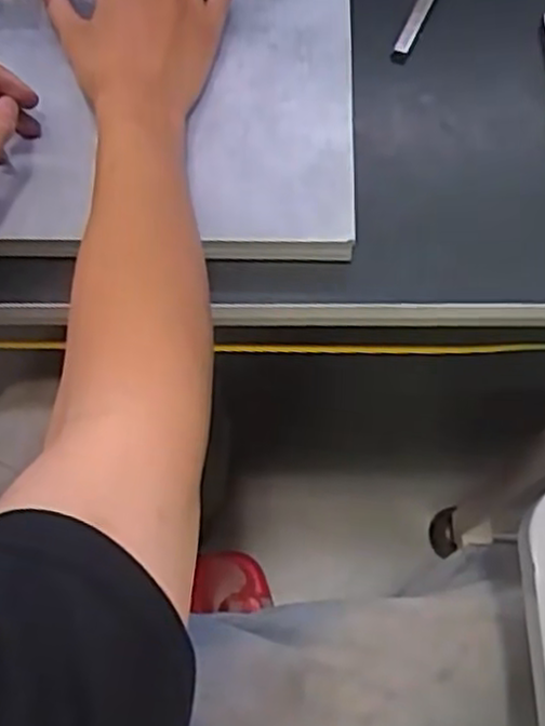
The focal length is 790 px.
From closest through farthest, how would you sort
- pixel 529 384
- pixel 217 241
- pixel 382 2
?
pixel 217 241, pixel 382 2, pixel 529 384

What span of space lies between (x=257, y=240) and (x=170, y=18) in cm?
14.8

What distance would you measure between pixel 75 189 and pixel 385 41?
0.779 feet

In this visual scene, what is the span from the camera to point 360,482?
1.186 m

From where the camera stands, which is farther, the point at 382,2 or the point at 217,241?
the point at 382,2

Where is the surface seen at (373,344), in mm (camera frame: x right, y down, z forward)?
(72, -14, 569)

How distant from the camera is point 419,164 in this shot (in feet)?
1.792

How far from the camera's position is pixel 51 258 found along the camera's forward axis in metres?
0.487

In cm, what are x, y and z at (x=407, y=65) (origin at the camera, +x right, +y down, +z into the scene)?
(9.4, -20.9, 54.7)

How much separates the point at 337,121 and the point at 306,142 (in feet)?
0.078

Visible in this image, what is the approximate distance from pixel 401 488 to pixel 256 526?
22.4cm

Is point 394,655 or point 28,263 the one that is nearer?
point 28,263

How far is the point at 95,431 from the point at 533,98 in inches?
16.03

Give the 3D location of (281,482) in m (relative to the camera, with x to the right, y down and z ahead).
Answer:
(0.013, 0.179, 1.202)

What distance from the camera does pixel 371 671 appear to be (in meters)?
0.565

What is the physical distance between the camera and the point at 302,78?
505mm

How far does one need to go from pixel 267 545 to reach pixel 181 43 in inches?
33.57

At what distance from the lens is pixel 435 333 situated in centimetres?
55.4

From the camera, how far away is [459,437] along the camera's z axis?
1135 millimetres

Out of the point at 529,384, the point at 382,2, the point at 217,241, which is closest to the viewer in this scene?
the point at 217,241

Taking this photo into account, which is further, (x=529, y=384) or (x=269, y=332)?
(x=529, y=384)

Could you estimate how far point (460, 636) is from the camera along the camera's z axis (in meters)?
0.563

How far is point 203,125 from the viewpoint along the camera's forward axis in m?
0.508
